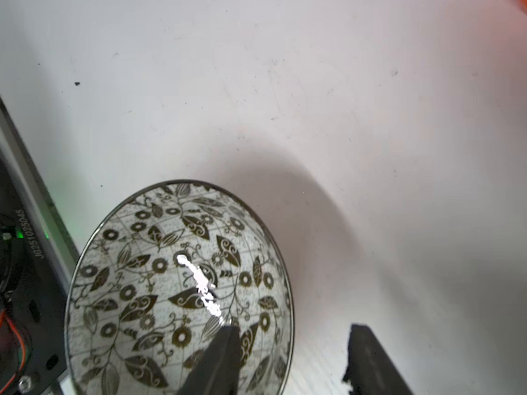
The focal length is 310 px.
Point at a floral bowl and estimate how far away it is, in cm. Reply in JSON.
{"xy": [181, 269], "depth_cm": 18.7}
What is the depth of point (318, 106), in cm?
19.9
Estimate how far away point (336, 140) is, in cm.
19.2
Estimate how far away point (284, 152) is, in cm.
19.9
